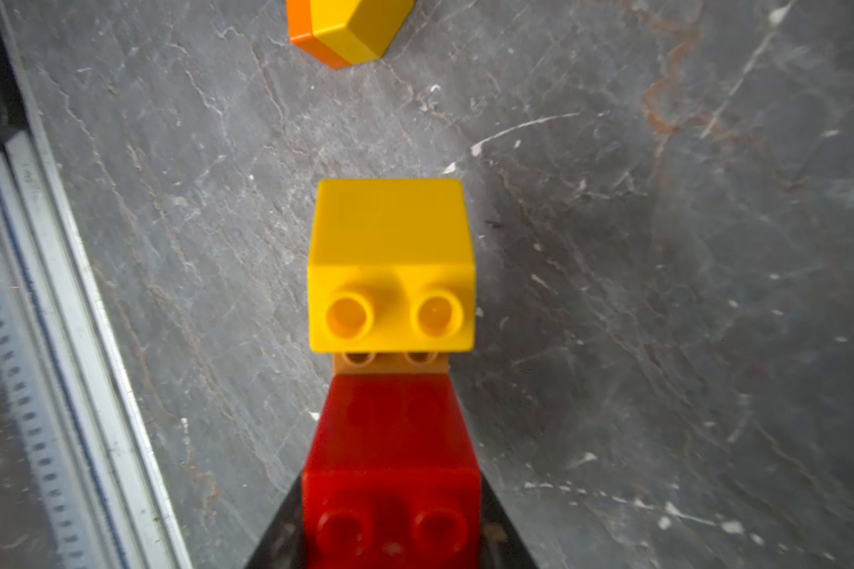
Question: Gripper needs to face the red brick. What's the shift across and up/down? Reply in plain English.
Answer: In the plane at right angles to the fingers, the tool must move to align with the red brick by 2 mm left and 25 mm up.

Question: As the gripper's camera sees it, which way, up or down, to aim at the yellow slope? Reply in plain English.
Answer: In this camera frame, the fingers aim at the yellow slope once they move up.

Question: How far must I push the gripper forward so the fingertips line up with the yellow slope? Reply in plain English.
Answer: The forward distance from the fingertips along the gripper's axis to the yellow slope is 12 mm.

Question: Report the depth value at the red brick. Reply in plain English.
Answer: The distance from the camera to the red brick is 77 mm.

